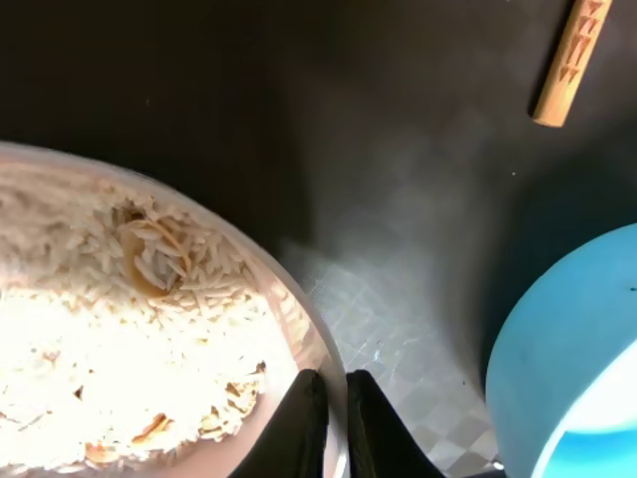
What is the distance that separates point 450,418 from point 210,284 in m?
0.097

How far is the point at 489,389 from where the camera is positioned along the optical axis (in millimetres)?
133

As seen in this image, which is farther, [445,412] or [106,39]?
[445,412]

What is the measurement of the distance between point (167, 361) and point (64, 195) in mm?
50

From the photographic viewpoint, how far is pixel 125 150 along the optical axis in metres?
0.104

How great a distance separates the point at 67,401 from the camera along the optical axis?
0.122 meters

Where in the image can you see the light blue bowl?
(624, 359)

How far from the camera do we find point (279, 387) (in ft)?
0.383

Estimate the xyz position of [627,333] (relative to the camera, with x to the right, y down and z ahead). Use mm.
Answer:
(65, 20, 88)

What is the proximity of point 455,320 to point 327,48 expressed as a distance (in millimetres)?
88

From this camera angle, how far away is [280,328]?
0.113 m

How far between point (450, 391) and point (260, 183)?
94 mm

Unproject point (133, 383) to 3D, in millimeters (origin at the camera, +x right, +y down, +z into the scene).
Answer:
(-51, 40, 120)

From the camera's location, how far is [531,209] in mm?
123

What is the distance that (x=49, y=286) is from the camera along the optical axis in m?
0.109

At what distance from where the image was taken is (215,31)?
97 millimetres

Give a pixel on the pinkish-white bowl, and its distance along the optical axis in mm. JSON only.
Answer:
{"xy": [297, 312], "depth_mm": 108}

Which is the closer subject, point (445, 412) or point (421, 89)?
point (421, 89)
